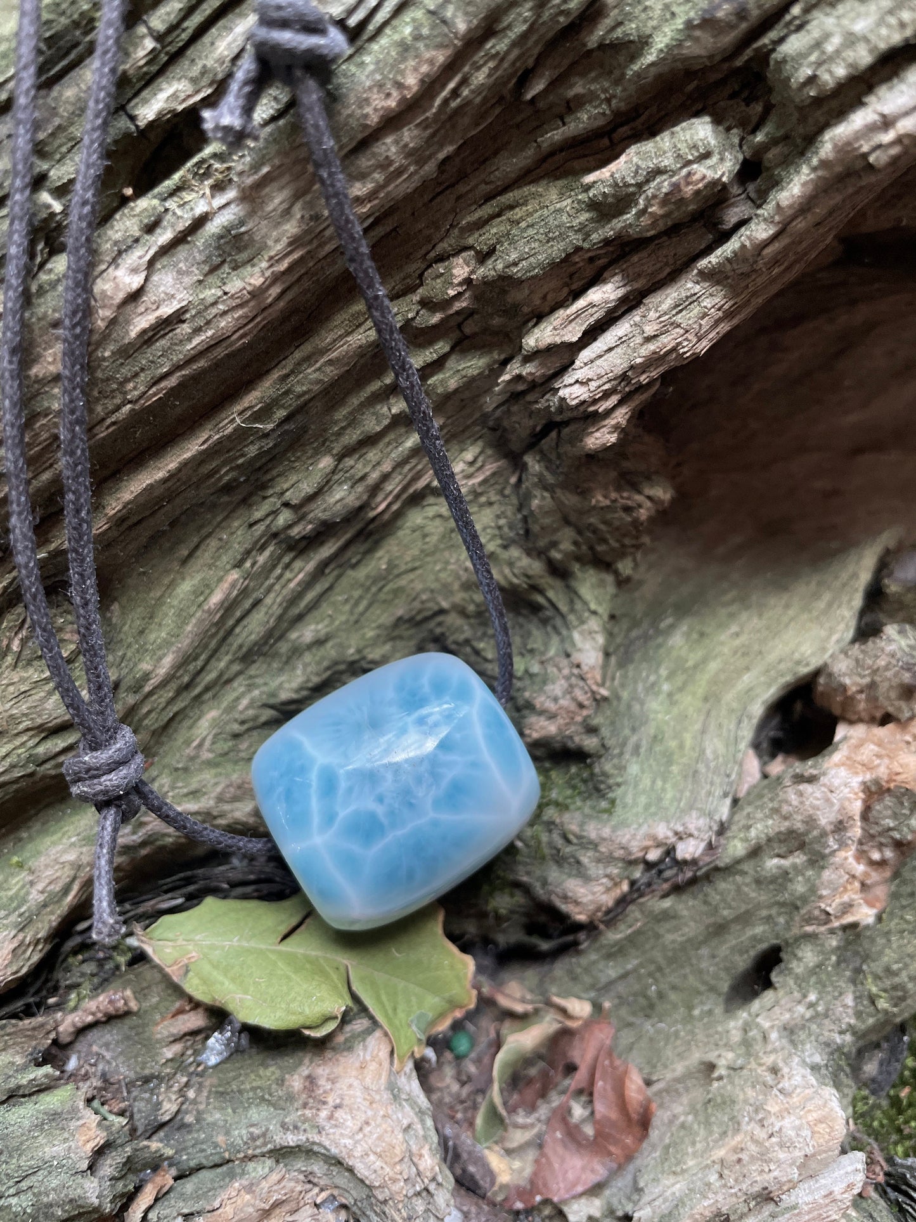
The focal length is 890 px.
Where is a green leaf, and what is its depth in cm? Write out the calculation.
Pixel: (316, 967)
Opposite edges: (139, 940), (474, 994)
Apparent span = sqrt((474 - 139)^2 + (994 - 940)^2) = 339 px
True span ≈ 2.8 cm
Depth = focal length * true span / apparent span = 890 * 2.8 / 339 = 7.4 cm
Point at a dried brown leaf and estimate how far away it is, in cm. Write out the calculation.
Pixel: (610, 1117)
Opposite edges: (561, 1200), (612, 1027)
Apparent span = sqrt((612 - 561)^2 + (1200 - 1027)^2) = 180 px
True span ≈ 1.5 cm
Depth = focal length * true span / apparent span = 890 * 1.5 / 180 = 7.4 cm
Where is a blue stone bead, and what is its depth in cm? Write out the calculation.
Pixel: (393, 788)
Opposite edges: (291, 864), (503, 713)
Apparent span = sqrt((503 - 291)^2 + (864 - 713)^2) = 260 px
True span ≈ 2.1 cm
Depth = focal length * true span / apparent span = 890 * 2.1 / 260 = 7.2 cm
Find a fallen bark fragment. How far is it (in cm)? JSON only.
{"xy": [96, 1013], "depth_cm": 7.0}
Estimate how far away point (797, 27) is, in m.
0.056
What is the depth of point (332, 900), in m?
0.070
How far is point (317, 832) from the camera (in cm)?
7.0
